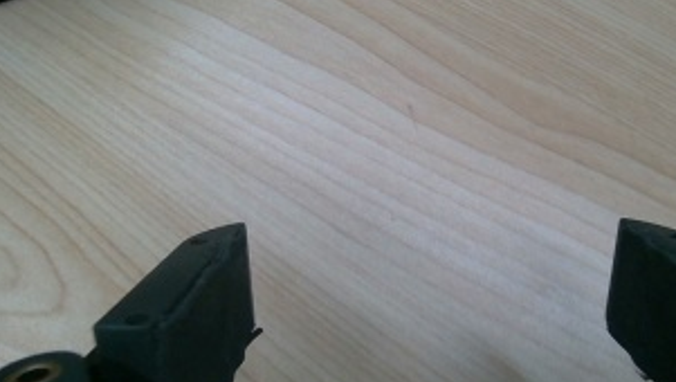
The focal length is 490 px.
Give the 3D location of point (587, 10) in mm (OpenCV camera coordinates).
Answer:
(96, -69, 180)

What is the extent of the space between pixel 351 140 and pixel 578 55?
0.09m

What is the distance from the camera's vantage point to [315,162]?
14.6 cm

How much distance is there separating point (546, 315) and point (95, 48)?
0.16m

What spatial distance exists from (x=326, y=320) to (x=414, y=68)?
8.9 cm

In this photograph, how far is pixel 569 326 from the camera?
0.12m

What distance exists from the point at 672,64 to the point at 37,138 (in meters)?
0.21

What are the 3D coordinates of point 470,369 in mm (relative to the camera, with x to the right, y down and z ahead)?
(33, 45, 117)

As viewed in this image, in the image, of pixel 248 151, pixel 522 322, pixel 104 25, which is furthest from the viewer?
pixel 104 25

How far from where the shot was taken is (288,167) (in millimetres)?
145

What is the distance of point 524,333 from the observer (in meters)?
0.12

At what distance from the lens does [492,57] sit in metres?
0.17

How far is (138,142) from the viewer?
0.487 feet

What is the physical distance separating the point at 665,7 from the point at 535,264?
0.13 m

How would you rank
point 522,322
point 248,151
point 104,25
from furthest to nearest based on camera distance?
point 104,25 → point 248,151 → point 522,322

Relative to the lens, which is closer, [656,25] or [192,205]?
[192,205]

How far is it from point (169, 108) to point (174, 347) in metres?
0.10

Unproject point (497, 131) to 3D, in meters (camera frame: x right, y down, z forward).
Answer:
(0.051, -0.019, 0.152)

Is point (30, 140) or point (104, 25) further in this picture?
point (104, 25)

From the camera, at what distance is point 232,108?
155mm

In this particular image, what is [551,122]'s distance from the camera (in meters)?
0.15

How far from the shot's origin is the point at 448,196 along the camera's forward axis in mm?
140
